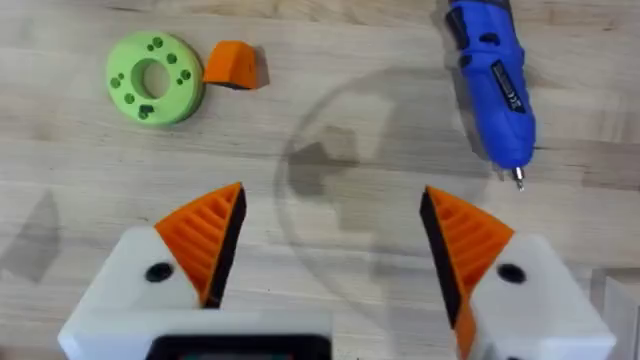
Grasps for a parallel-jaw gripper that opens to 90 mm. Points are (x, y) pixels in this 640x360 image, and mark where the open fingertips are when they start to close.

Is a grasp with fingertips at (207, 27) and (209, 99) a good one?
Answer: No

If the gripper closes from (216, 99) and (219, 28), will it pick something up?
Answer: Yes

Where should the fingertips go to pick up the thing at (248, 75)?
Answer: [[212, 100], [249, 33]]

